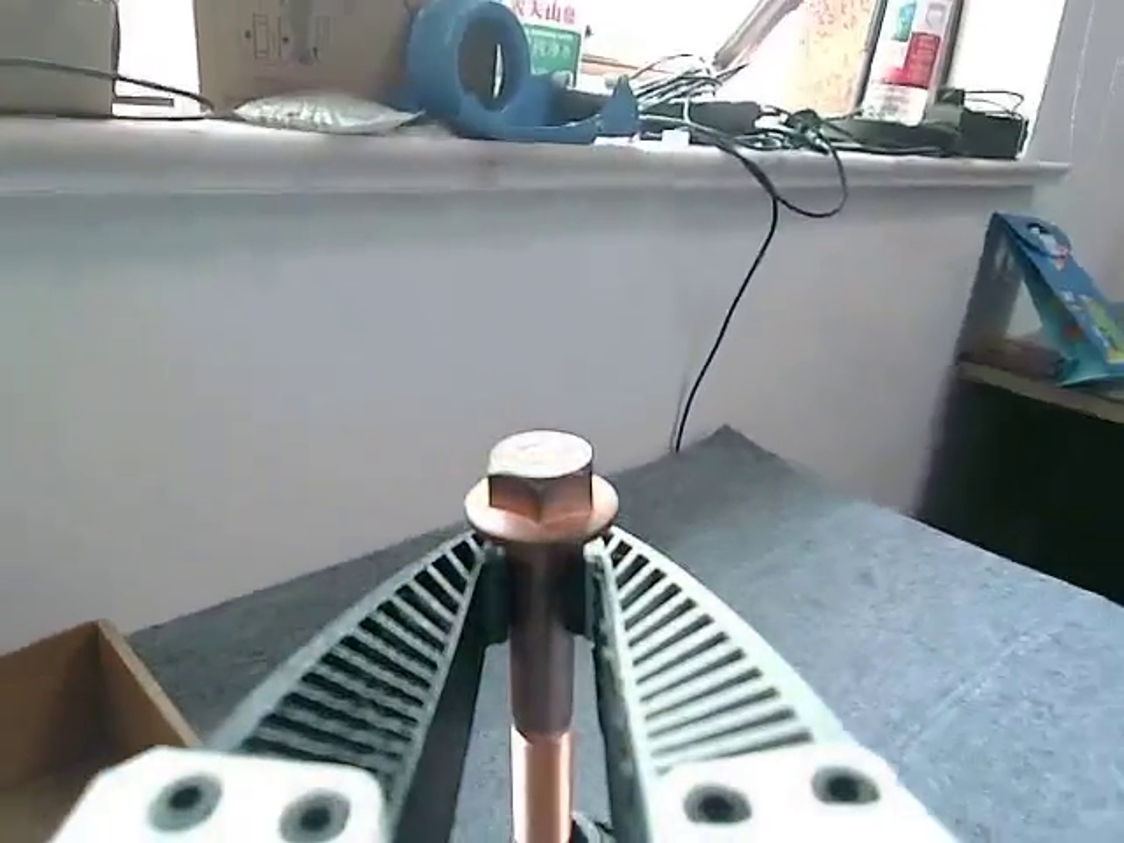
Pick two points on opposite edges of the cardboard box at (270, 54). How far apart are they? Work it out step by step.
Real size ~ 12.1 cm
Edge pixels: (199, 54), (403, 54)
Size in pixels = 403 - 199 = 204 px
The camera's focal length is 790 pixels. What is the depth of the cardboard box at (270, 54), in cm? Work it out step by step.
Depth = focal length * real size / size in pixels = 790 * 12.1 / 204 = 46.9 cm
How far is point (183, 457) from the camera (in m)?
0.42
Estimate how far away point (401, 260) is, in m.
0.48
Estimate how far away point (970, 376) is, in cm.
113.3
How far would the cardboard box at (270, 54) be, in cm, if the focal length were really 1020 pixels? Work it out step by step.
Depth = focal length * real size / size in pixels = 1020 * 12.1 / 204 = 60.5 cm
